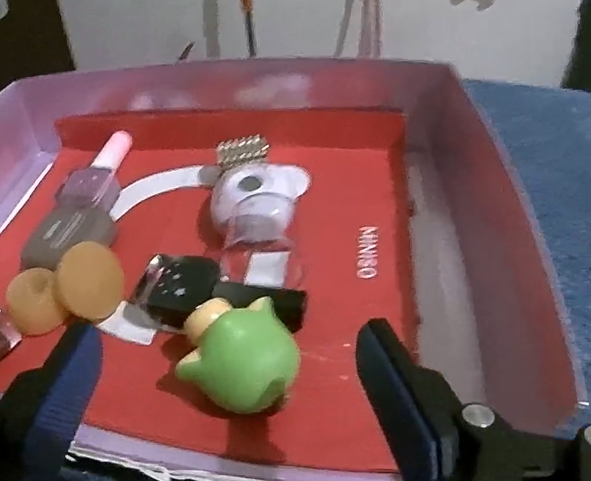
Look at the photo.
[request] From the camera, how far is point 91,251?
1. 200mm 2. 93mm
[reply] 1
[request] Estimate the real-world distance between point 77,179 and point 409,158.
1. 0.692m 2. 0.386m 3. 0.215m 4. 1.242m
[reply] 3
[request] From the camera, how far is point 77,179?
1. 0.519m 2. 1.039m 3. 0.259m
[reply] 3
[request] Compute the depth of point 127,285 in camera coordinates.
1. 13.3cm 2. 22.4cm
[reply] 2
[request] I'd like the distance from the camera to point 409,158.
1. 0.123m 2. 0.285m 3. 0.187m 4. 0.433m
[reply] 2
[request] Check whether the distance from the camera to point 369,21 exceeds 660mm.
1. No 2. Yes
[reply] 2
